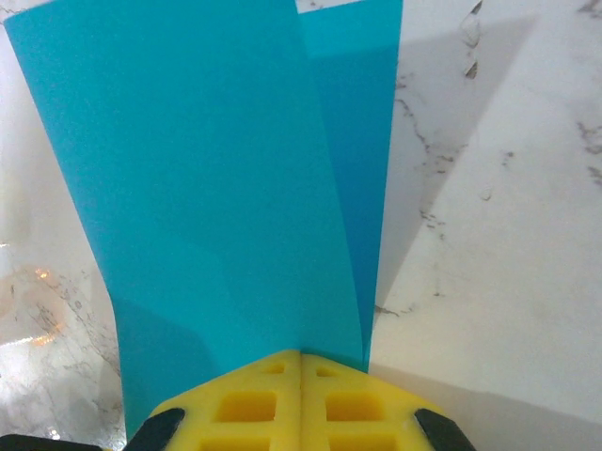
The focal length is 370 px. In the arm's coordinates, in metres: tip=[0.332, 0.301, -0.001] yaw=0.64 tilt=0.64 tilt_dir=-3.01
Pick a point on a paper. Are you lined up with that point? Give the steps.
Paper: at (207, 169)
Where the gripper would land, going straight down: (303, 371)
Error right in the image ≈ -0.025 m
Error up in the image ≈ 0.051 m
Image right, in the arm's axes = (cos(yaw), sin(yaw)) = (cos(0.64), sin(0.64)) = (0.802, 0.597)
Image up, in the arm's axes = (-sin(yaw), cos(yaw)) = (-0.597, 0.802)
Move = error right × image right + error up × image up = -0.025 × (0.802, 0.597) + 0.051 × (-0.597, 0.802) = (-0.050, 0.026) m
New position = tip + move = (0.332, 0.301) + (-0.050, 0.026) = (0.282, 0.327) m
Distance to move = √((-0.050)² + 0.026²) = 0.056 m
Lined up (within 0.02 m)? 0.056 ≥ 0.02, so no
